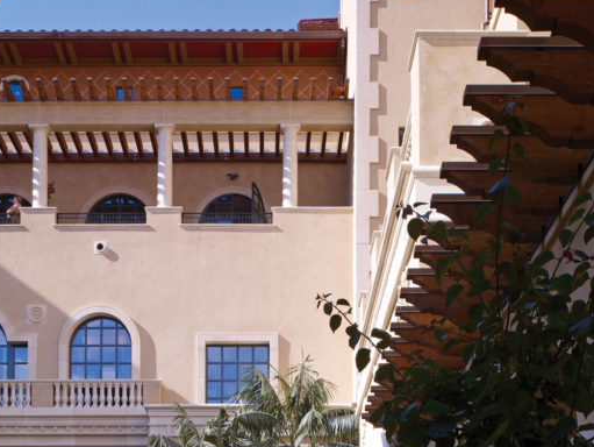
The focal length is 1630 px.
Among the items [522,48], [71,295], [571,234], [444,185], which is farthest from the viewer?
[71,295]

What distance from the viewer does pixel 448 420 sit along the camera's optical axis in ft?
20.1

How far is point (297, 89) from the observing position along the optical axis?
131ft

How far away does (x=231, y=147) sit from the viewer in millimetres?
41929

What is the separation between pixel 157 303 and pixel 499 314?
100 ft

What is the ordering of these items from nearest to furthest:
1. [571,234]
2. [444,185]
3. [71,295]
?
1. [571,234]
2. [444,185]
3. [71,295]

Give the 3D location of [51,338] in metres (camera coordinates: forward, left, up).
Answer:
(36.78, 5.54, -2.59)

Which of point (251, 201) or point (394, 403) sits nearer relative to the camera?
point (394, 403)

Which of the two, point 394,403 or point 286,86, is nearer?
point 394,403

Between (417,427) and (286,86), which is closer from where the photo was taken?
(417,427)

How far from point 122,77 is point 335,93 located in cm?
520

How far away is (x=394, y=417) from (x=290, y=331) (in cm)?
3045

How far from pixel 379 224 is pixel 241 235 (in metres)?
3.25

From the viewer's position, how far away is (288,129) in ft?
127

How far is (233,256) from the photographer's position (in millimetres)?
37258

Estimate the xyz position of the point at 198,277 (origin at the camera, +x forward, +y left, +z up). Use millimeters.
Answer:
(37174, 2249, -1230)

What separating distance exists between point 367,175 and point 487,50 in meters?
27.3

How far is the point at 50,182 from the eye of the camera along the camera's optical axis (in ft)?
139

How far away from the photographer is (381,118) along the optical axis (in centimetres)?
3698

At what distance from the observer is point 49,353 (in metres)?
36.8

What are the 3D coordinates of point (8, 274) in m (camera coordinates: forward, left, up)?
(37.01, 6.56, -1.15)

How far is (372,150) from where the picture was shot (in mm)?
36893

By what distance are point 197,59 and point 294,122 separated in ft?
10.8
